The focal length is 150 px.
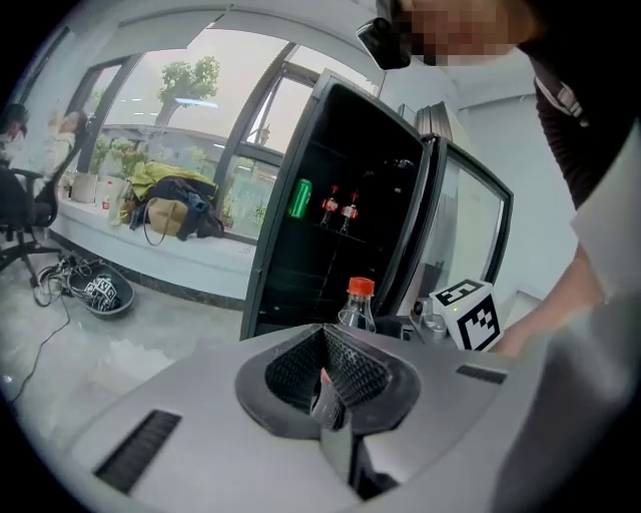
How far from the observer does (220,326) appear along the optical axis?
712 millimetres

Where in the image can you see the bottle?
[357,307]

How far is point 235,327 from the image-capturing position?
75.6cm

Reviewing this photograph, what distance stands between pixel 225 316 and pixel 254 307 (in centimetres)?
70.2

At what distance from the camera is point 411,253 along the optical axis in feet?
1.31

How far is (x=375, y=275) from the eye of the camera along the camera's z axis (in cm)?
46.6

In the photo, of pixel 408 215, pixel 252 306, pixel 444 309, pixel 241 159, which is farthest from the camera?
pixel 241 159

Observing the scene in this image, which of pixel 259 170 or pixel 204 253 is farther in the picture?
pixel 259 170

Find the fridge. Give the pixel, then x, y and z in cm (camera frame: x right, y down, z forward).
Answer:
(331,199), at (3.4, -18.7, 51.1)

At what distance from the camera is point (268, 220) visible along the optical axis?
0.29 meters

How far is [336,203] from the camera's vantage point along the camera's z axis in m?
0.52

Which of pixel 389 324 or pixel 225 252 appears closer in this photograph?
pixel 389 324

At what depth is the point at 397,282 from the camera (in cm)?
42.5

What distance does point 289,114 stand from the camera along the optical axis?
0.98m

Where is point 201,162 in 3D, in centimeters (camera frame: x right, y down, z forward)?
(-85.4, -64.9, 81.8)

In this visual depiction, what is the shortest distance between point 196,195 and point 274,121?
0.87m

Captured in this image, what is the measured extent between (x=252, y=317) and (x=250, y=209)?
36.94 inches

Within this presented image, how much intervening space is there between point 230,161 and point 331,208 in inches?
34.14

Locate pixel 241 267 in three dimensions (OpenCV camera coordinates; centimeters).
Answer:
(-46.6, 8.0, 82.7)
